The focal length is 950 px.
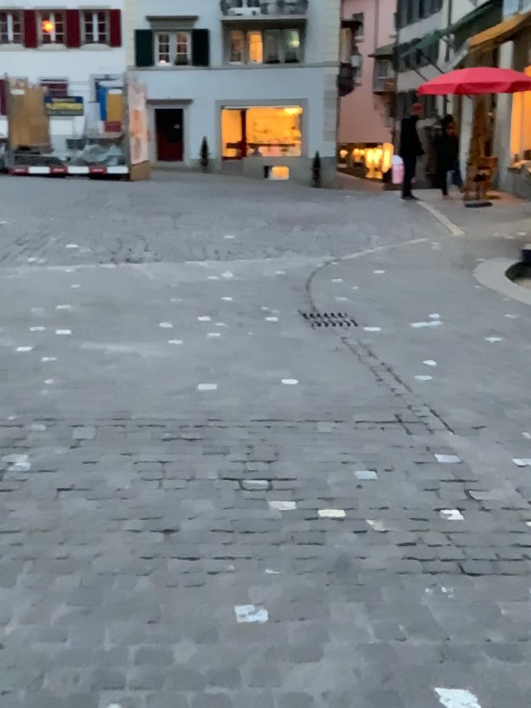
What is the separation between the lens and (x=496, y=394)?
5.03 meters

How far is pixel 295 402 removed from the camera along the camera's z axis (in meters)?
4.82

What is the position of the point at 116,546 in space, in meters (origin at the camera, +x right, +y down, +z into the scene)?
(-0.49, 0.63, 3.12)

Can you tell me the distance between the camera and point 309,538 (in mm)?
3263

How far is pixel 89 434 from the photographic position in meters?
4.22

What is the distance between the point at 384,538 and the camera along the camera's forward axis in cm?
329

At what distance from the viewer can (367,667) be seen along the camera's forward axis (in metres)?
2.48

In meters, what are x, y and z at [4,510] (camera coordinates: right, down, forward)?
(-0.92, 0.55, 3.35)

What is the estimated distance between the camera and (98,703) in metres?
2.26

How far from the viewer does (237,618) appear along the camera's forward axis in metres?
2.69

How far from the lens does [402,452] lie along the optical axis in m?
4.16
